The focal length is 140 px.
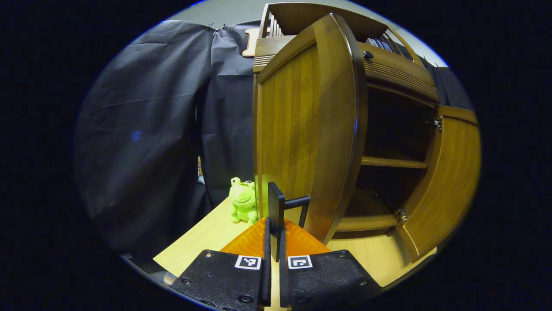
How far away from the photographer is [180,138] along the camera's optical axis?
1.696 feet

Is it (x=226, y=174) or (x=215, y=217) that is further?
(x=226, y=174)

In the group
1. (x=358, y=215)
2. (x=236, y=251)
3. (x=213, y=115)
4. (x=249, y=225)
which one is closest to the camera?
(x=236, y=251)

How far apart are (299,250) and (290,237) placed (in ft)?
0.067

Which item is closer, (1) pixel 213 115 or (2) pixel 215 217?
(2) pixel 215 217

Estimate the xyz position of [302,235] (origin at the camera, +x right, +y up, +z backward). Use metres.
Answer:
(0.023, -0.077, -0.102)

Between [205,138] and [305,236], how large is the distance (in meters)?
0.719

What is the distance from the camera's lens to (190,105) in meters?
0.513

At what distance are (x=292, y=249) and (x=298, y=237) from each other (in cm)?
2.0

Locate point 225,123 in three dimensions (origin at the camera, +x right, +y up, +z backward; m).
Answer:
(-0.279, 0.215, -0.709)

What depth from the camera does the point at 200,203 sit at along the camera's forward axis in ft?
2.232

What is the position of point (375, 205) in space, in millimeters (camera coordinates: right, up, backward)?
(413, -224, -426)

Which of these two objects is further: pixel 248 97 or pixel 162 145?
pixel 248 97

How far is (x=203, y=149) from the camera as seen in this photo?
0.671 m

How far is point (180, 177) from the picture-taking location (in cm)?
56.0

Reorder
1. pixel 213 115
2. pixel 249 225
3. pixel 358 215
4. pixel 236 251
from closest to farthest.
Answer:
1. pixel 236 251
2. pixel 358 215
3. pixel 249 225
4. pixel 213 115

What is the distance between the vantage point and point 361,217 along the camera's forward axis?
0.380m

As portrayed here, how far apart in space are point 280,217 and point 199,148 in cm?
71.1

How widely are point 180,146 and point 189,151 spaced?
79 millimetres

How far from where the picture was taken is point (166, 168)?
0.470 metres

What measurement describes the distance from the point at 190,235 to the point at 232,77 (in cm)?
90.5

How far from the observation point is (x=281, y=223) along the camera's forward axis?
4.49 inches

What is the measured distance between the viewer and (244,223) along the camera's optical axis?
0.503m
